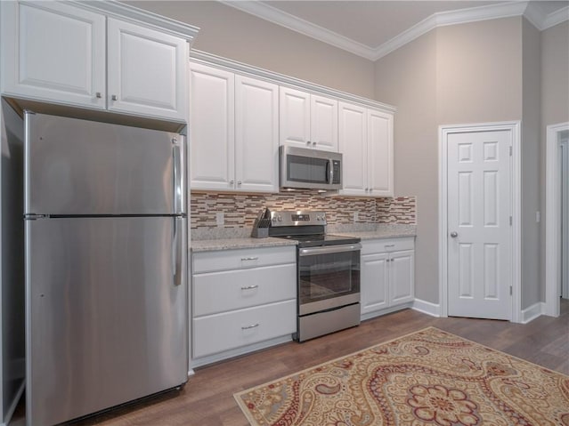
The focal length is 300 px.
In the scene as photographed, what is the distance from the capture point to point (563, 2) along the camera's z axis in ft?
9.90

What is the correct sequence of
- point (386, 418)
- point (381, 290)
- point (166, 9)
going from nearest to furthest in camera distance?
point (386, 418)
point (166, 9)
point (381, 290)

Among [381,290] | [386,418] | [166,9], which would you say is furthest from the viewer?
[381,290]

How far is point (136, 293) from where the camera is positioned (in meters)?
1.74

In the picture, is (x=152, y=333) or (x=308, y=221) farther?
(x=308, y=221)

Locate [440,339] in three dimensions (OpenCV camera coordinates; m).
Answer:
(1.39, 1.13, 2.67)

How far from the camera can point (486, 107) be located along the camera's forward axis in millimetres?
3130

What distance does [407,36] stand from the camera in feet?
11.7

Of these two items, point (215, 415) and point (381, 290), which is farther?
point (381, 290)

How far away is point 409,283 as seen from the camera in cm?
344

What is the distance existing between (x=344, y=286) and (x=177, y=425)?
1756mm

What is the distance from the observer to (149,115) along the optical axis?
1909 millimetres

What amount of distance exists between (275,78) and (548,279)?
359 cm

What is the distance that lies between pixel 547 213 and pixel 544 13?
2105 millimetres

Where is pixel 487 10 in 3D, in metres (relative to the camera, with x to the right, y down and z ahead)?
(2.08, -2.08, 3.07)

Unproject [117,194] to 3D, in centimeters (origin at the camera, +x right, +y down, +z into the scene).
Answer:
(-94, -10, 167)

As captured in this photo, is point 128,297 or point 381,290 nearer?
point 128,297

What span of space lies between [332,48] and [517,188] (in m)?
2.59

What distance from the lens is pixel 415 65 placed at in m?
3.52

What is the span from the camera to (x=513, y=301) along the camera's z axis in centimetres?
307

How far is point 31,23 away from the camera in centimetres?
159

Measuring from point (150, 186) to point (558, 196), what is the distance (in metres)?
3.99

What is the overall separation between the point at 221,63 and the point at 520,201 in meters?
3.17
